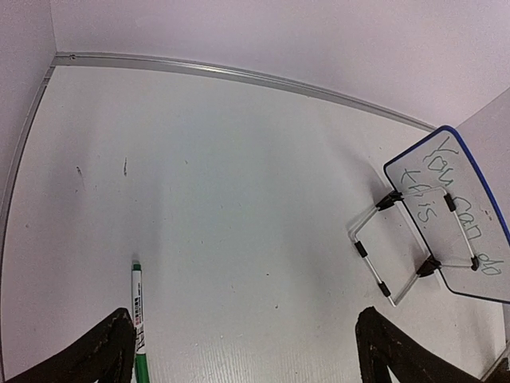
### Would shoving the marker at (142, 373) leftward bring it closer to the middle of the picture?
No.

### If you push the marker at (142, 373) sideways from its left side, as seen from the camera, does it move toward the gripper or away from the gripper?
Toward the gripper.

